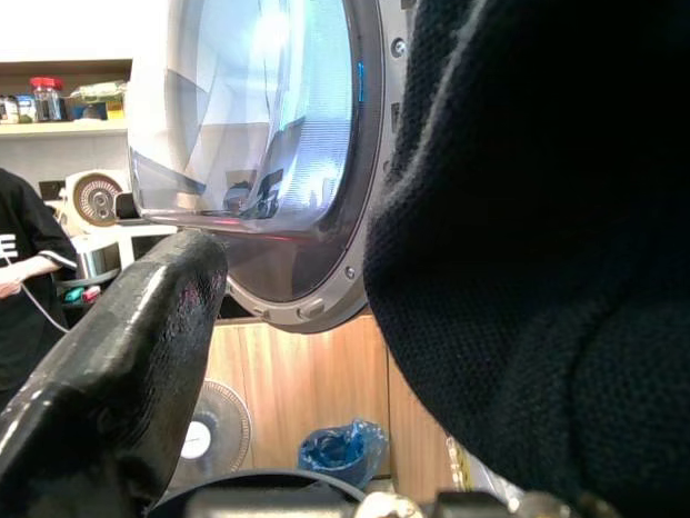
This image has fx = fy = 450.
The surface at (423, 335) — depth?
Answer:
76 mm
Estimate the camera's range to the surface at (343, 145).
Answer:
344 mm
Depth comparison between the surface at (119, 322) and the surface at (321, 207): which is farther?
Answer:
the surface at (321, 207)
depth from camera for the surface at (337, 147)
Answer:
347 mm
